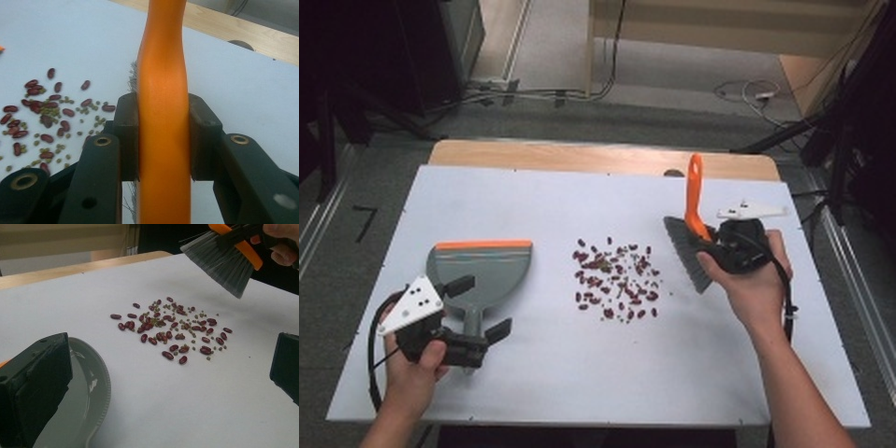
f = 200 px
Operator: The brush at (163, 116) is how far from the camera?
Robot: 72 millimetres.
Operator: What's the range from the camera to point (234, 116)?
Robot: 243 millimetres.
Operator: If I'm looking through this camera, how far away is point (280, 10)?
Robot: 1237 millimetres.
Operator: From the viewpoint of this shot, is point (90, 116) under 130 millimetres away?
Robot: No.
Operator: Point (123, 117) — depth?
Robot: 79 millimetres.
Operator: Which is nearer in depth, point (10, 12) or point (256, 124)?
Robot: Point (256, 124).
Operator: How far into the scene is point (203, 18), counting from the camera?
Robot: 370 millimetres.
